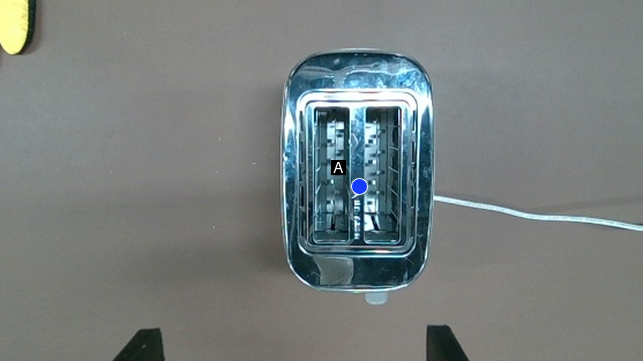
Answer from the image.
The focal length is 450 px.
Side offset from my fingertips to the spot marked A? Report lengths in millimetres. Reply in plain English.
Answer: 49 mm to the right or so.
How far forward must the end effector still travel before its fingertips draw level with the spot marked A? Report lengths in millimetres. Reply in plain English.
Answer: Approximately 293 mm.
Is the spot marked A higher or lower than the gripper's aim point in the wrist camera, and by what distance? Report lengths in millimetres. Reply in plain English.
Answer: Estimate: 12 mm up.
